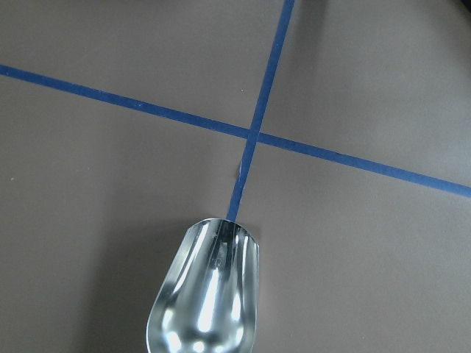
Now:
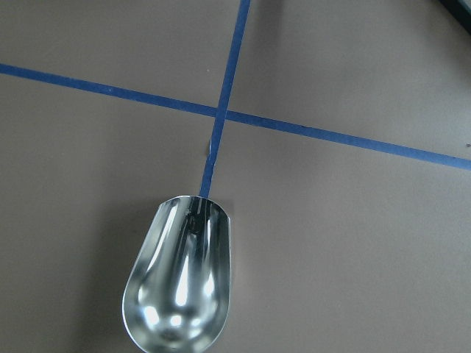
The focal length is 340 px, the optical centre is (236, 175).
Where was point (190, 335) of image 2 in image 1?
out of view
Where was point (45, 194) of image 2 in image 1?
[69, 209]
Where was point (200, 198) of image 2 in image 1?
[228, 222]
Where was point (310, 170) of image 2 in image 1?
[341, 198]
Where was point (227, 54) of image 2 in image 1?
[263, 74]
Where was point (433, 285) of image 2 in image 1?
[460, 322]
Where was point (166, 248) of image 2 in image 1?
[192, 273]
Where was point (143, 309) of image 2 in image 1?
[167, 334]
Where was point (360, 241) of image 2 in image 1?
[388, 274]
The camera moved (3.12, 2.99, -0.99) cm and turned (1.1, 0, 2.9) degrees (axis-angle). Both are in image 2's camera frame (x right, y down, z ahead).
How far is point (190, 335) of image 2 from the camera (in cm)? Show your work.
Match in image 1: out of view, so can't triangulate
Depth ≈ 32.0 cm
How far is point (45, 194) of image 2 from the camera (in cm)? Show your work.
Match in image 1: (69, 209)
Lens distortion: small
Without the rotation = (69, 209) rotated by (-1.1, 0, -2.9) degrees = (71, 224)
Shift in y = 224 − 194 = 30 px
Pixels from centre = 224 − 175 = 49 px
Depth = (focal length × move down − pixels from centre × move ahead) / shift = (340 × 2.99 − 49 × (-0.99)) / 30 = (1016.6 − (-48.51)) / 30 = 1065.11 / 30 = 35.5 cm
